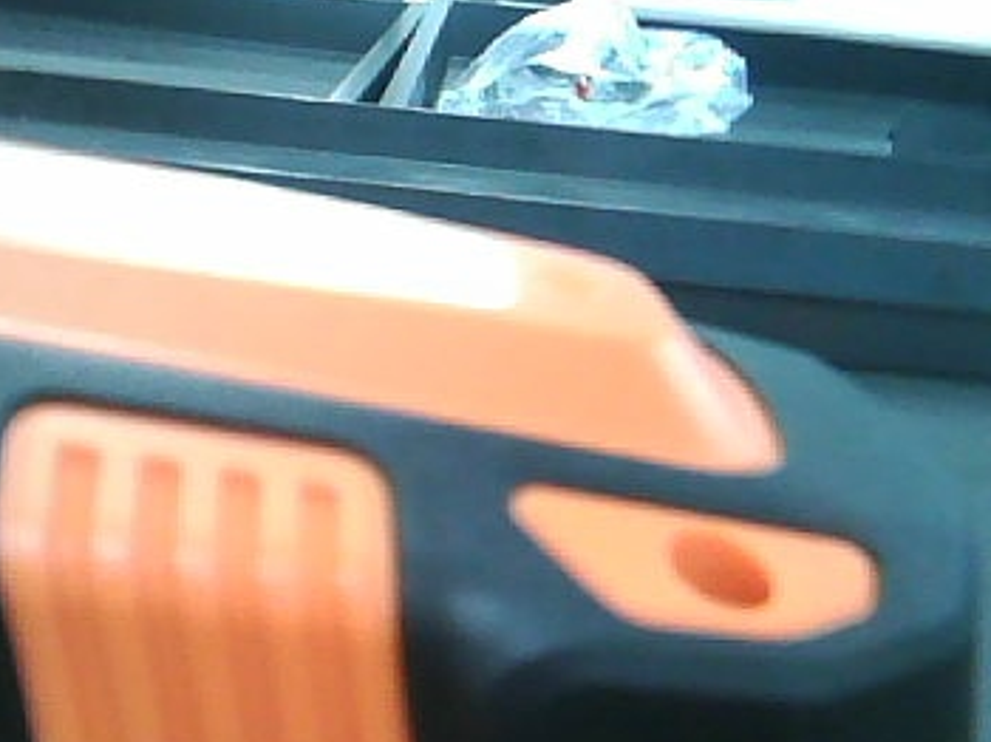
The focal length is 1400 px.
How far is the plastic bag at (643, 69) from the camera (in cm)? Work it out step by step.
Actual size ≈ 28.5 cm
Edge pixels: (482, 52), (746, 80)
Apparent size = √((746 - 482)² + (80 - 52)²) = 265 px
Distance from the camera = focal length · actual size / apparent size = 1400 · 28.5 / 265 = 150.6 cm
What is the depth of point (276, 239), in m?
0.089
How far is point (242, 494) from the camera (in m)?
0.070
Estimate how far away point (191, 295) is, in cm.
7.9
